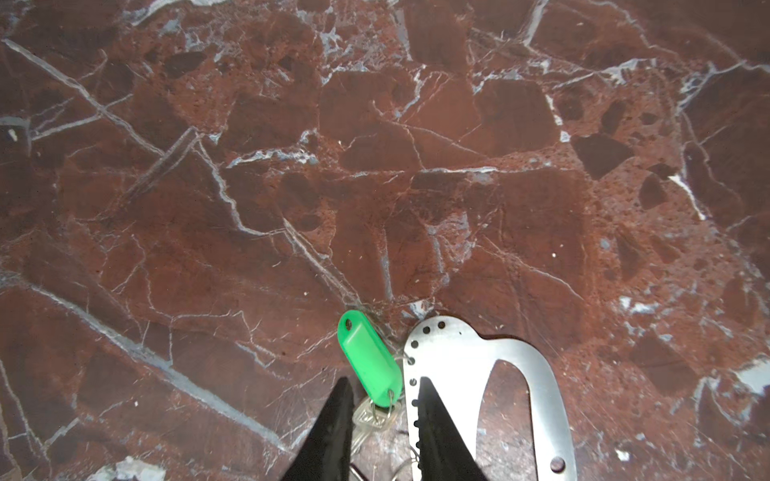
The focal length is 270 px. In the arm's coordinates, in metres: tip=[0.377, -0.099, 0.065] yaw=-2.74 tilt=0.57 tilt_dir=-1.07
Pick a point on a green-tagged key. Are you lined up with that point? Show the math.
Green-tagged key: pixel (373, 363)
Spot straight below the gripper: (386, 358)
Error right in the picture: about -0.007 m
Error up in the picture: about -0.003 m
Picture right, in the arm's axes = (cos(yaw), sin(yaw)) = (cos(-2.74), sin(-2.74)) = (-0.920, -0.391)
Picture up, in the arm's axes = (-sin(yaw), cos(yaw)) = (0.391, -0.920)
Move = error right * picture right + error up * picture up = -0.007 * (-0.920, -0.391) + (-0.003) * (0.391, -0.920) = (0.005, 0.005) m
Goal = tip + move = (0.377, -0.099) + (0.005, 0.005) = (0.382, -0.094) m
Distance to move = sqrt(0.005^2 + 0.005^2) = 0.007 m
Lined up (within 0.02 m)? 0.007 < 0.02, so yes
